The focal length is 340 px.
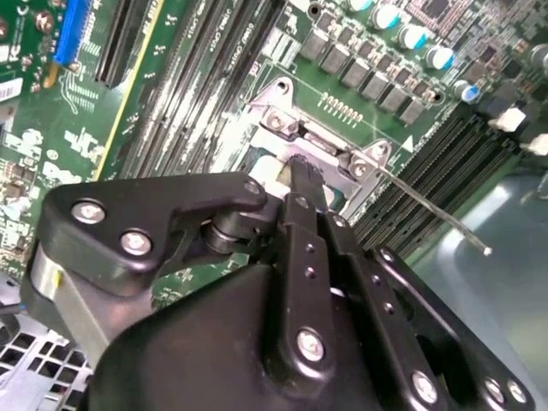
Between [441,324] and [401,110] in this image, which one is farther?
[401,110]

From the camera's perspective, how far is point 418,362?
70 millimetres

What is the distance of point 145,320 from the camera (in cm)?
6.1

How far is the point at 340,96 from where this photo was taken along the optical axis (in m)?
0.15

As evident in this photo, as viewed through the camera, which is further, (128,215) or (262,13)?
(262,13)

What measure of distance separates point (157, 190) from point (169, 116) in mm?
78

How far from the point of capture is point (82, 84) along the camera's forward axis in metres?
0.15

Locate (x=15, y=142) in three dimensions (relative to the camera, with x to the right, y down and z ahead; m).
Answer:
(-0.127, -0.030, 0.167)

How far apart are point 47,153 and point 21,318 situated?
16.3cm

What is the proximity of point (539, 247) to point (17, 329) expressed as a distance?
0.30 m

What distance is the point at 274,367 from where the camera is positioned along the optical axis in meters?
0.06

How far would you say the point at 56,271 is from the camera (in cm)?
6.9

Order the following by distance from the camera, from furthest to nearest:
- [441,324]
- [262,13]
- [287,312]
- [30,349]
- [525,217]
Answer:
[30,349] > [525,217] > [262,13] > [441,324] > [287,312]

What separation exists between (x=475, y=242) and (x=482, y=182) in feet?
0.27

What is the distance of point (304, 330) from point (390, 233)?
5.32 inches

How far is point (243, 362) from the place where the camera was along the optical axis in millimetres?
61

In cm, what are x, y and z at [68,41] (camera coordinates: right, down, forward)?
(-8.1, -6.4, 13.3)

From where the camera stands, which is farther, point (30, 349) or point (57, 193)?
point (30, 349)

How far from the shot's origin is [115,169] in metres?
0.16

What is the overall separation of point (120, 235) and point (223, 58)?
100 mm

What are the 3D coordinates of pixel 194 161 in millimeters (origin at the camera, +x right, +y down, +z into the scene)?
(-38, -21, 167)

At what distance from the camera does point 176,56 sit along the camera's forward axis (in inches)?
5.58

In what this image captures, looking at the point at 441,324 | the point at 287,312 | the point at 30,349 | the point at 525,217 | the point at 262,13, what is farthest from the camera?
the point at 30,349
